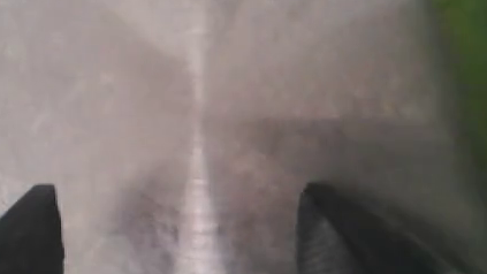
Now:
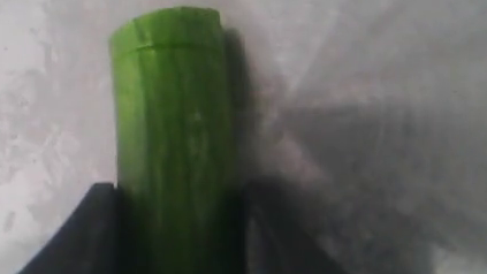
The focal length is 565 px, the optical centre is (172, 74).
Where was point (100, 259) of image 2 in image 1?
on the gripper
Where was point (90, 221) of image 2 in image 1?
on the gripper
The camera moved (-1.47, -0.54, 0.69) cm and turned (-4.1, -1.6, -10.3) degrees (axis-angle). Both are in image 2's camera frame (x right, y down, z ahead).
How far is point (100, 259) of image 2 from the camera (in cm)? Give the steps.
Same point in image 1: it moves with the camera, so can't triangulate
Depth ~ 9.0 cm
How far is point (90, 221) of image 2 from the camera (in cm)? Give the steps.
Same point in image 1: it moves with the camera, so can't triangulate
Depth ~ 9.7 cm
